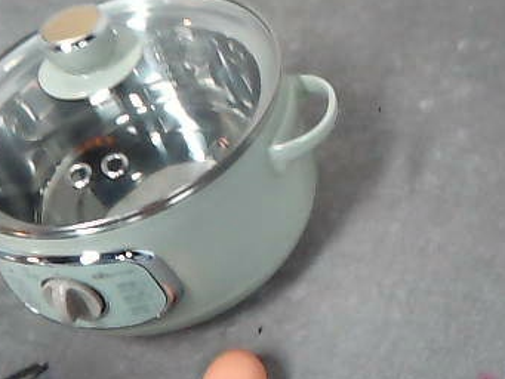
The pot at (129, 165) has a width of twenty-two centimetres.
